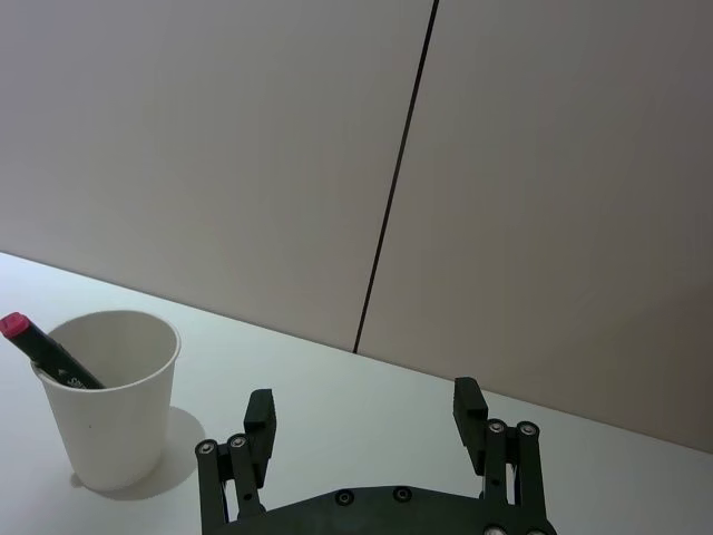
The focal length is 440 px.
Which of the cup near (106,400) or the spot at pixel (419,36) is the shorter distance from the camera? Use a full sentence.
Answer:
When the cup near (106,400) and the spot at pixel (419,36) are compared by distance to the camera, the closer is the cup near (106,400).
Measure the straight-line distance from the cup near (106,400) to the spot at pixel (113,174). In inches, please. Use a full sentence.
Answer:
A string stretched from the cup near (106,400) to the spot at pixel (113,174) would measure 12.5in.
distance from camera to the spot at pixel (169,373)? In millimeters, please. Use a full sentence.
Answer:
The spot at pixel (169,373) is at a depth of 301mm.
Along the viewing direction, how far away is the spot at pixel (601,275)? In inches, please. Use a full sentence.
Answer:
The camera is separated from the spot at pixel (601,275) by 16.6in.
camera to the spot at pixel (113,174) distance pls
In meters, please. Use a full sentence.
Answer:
The range from the camera to the spot at pixel (113,174) is 0.491m.
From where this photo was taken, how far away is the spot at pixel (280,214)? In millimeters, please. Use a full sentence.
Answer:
Along the camera's viewing axis, the spot at pixel (280,214) is 469mm out.
